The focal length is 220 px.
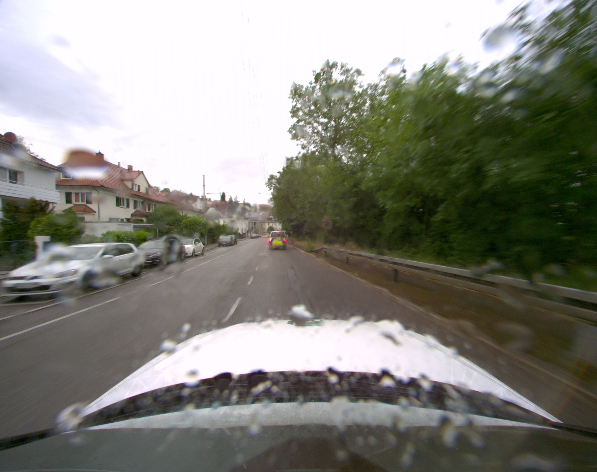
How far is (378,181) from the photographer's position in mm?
9566

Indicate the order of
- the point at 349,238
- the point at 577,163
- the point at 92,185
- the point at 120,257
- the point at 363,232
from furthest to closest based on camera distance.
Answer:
the point at 92,185 → the point at 349,238 → the point at 363,232 → the point at 120,257 → the point at 577,163

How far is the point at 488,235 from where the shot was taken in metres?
7.11

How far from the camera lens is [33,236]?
32.5 ft

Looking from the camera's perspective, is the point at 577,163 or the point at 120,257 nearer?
the point at 577,163

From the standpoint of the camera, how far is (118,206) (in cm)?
2882

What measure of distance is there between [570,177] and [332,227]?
16412mm

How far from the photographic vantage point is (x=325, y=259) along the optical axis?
39.8ft

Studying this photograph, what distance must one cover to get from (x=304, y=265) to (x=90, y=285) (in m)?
7.88

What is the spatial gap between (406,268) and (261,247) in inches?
873

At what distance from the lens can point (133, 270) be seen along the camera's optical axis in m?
9.24

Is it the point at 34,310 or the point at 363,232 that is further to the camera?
the point at 363,232

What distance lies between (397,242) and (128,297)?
36.3 feet

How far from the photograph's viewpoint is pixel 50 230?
33.4 feet

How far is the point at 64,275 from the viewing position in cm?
637

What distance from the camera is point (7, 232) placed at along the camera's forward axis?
457 inches

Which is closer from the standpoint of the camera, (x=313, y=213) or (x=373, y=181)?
(x=373, y=181)

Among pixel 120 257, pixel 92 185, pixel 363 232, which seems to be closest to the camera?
pixel 120 257

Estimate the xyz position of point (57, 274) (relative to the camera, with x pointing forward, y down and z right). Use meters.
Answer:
(6.22, 1.10, -6.83)

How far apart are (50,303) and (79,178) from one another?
2974cm

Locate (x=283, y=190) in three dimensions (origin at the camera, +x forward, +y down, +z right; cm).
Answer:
(3563, -703, -308)

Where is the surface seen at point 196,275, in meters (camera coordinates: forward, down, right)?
(8.78, 1.60, -4.16)

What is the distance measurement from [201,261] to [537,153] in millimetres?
14853
